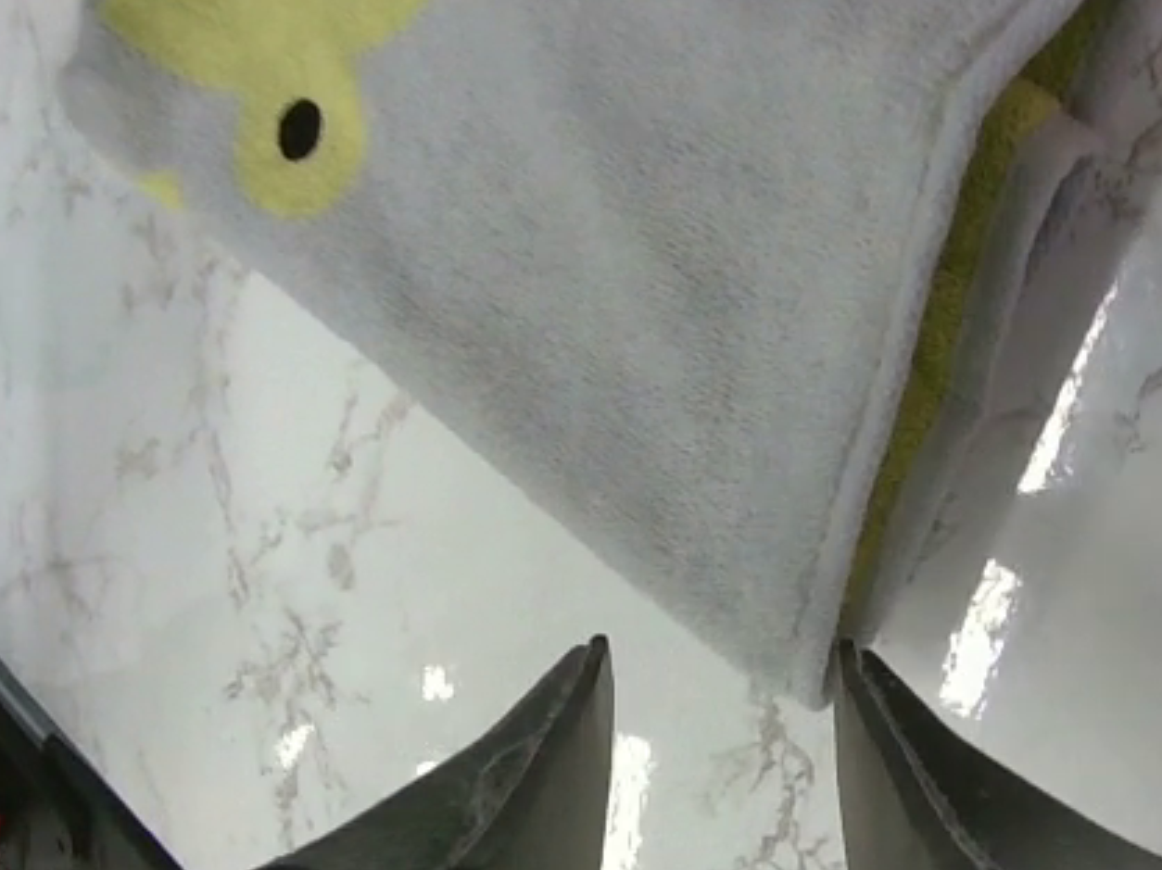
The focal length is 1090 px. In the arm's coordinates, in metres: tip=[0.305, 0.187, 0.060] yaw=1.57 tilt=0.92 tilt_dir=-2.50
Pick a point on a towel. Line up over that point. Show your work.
Towel: pixel (601, 137)
Going straight down, the gripper lands at: (871, 614)
Error right in the picture ~ -0.055 m
Error up in the picture ~ 0.081 m
Picture right, in the arm's axes = (cos(yaw), sin(yaw)) = (cos(1.57), sin(1.57)) = (0.001, 1.000)
Picture up, in the arm's axes = (-sin(yaw), cos(yaw)) = (-1.000, 0.001)
Move = error right * picture right + error up * picture up = -0.055 * (0.001, 1.000) + 0.081 * (-1.000, 0.001) = (-0.081, -0.055) m
New position = tip + move = (0.305, 0.187) + (-0.081, -0.055) = (0.224, 0.132) m
Distance to move = sqrt((-0.081)**2 + (-0.055)**2) = 0.098 m
Lined up before moving (within 0.02 m)? 0.098 >= 0.02, so no
